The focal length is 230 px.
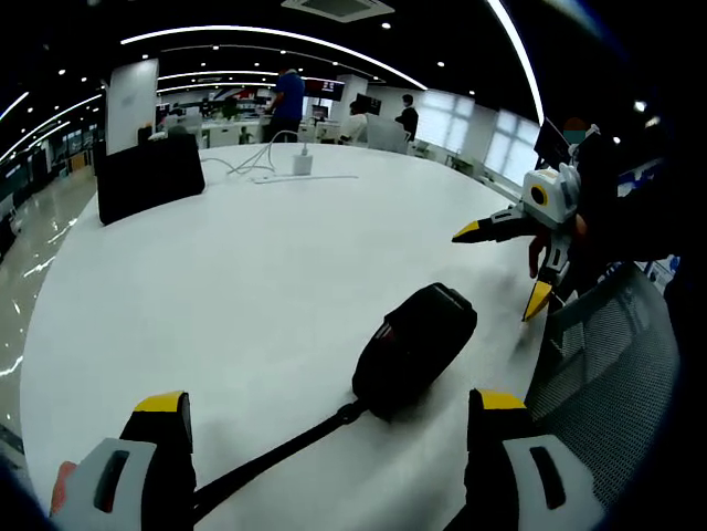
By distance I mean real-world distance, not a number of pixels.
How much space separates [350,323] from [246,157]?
0.705 m

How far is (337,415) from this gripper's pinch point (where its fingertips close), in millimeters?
42

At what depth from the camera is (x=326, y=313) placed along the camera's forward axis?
21.6 cm

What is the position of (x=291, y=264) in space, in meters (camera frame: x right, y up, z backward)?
(-0.057, 0.016, -0.262)

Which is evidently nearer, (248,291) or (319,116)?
(248,291)

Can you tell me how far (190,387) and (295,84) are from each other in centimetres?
321.0

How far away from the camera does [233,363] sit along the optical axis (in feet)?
0.516

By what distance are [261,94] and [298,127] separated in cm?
307.4

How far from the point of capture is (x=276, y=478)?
101mm

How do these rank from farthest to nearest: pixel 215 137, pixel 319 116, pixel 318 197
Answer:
pixel 319 116, pixel 215 137, pixel 318 197

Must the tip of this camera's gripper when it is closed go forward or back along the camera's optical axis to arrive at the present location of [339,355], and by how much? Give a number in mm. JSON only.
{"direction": "forward", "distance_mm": 68}

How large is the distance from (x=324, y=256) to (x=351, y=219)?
0.127 m

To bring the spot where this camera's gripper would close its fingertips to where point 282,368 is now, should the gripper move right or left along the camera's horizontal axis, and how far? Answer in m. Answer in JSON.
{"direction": "left", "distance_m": 0.048}

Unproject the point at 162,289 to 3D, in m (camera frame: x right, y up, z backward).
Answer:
(-0.183, -0.010, -0.192)

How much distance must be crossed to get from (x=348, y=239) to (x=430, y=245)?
0.473 ft

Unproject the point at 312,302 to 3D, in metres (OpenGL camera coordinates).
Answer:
(-0.029, -0.022, -0.224)

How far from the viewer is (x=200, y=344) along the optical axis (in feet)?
0.529

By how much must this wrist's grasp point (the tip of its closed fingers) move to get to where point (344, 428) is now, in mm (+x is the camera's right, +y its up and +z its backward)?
(-2, -41, -21)

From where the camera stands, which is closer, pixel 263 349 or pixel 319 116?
pixel 263 349

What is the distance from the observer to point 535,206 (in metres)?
0.221

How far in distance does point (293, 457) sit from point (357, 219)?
0.352 m

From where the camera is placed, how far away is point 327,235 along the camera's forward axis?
0.329 metres

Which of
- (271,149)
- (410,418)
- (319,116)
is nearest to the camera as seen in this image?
(410,418)

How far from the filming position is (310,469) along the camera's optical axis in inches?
4.33

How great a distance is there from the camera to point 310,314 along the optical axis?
0.211m

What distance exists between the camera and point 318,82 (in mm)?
2821

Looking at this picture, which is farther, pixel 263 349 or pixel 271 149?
pixel 271 149
